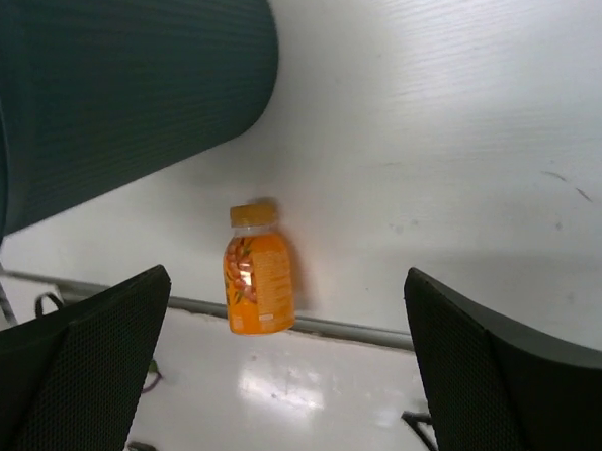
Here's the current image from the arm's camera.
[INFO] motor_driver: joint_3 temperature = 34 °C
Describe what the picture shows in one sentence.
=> A small orange bottle lies across a gap on a scuffed white surface, with dark gripper fingers at the lower edges and a large dark object at the upper left.
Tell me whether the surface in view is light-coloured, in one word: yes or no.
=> Yes
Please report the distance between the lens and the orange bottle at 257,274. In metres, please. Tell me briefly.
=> Estimated at 0.349 m.
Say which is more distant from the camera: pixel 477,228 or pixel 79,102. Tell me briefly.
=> Farther: pixel 477,228
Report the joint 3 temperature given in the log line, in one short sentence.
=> The joint 3 temperature is 34 °C.
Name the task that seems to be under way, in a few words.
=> Picking up a small bottle
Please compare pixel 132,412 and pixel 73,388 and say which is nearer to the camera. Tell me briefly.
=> pixel 73,388
